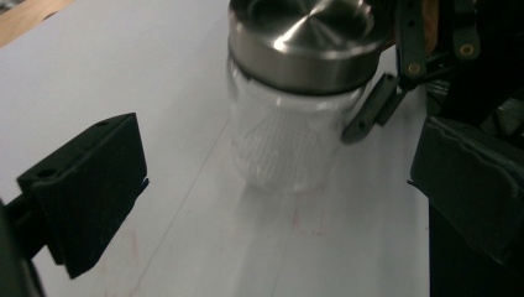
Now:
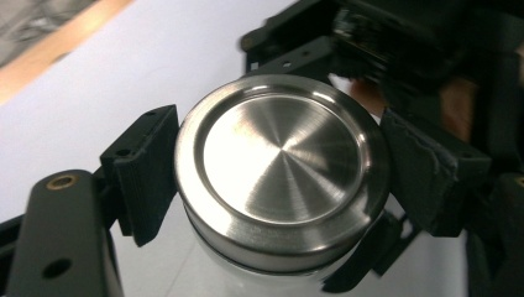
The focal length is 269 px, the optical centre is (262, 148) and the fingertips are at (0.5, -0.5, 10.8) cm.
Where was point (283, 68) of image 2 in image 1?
out of view
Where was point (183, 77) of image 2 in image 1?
[180, 35]
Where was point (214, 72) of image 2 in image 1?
[210, 31]
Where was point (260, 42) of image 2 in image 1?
out of view
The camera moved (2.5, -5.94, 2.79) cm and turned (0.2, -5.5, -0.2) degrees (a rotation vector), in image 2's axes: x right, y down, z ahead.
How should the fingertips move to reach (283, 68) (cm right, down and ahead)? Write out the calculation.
Same point in image 1: out of view, so can't triangulate
Depth by eye ≈ 12.6 cm
Right of the camera = (x − centre x) × depth / focal length = (283 − 262) × 12.6 / 269 = 1.0 cm
Down from the camera = (y − centre y) × depth / focal length = (68 − 148) × 12.6 / 269 = -3.7 cm
Offset = (right, down, depth) − fingertips = (1.0, -3.7, 12.6) − (0.5, -0.5, 10.8) = (0.5, -3.2, 1.8) cm
Between the fingers? no
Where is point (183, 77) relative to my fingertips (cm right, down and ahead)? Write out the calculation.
Same point in image 1: (180, 35)
Lens distortion: small
Corrected for the turn = (180, 35) rotated by (-0.2, 5.5, 0.2) degrees = (208, 39)
Parallax in y = 39 − 77 = -38 px
Pixels from centre = 39 − 148 = -109 px
Depth = (focal length × move down − pixels from centre × move ahead) / parallax = (269 × (-5.94) − (-109) × 2.79) / (-38) = (-1597.86 − (-304.11)) / (-38) = -1293.75 / (-38) = 34.0 cm
Right of the camera = (x − centre x) × depth / focal length = (183 − 262) × 34.0 / 269 = -10.0 cm
Down from the camera = (y − centre y) × depth / focal length = (77 − 148) × 34.0 / 269 = -9.0 cm
Offset = (right, down, depth) − fingertips = (-10.0, -9.0, 34.0) − (0.5, -0.5, 10.8) = (-10.5, -8.5, 23.2) cm
Between the fingers? no
